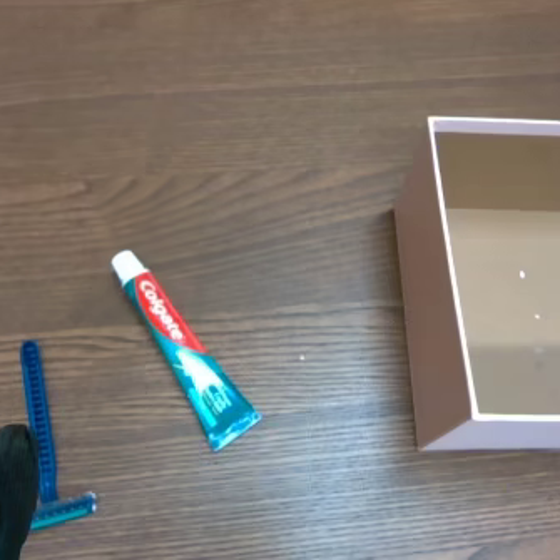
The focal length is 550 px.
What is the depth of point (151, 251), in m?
0.394
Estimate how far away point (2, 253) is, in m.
0.386
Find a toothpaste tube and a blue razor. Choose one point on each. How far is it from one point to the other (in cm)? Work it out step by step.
Toothpaste tube: at (226, 412), depth ≈ 33.4 cm
Blue razor: at (56, 510), depth ≈ 30.9 cm
Gap in the image plane ≈ 10.7 cm
Depth gap = 33.4 - 30.9 = 2.5 cm
Straight-line distance = sqrt(gap in the image plane^2 + depth gap^2) = sqrt(10.7^2 + 2.5^2) = 11.0 cm
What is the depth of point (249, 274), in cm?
39.1
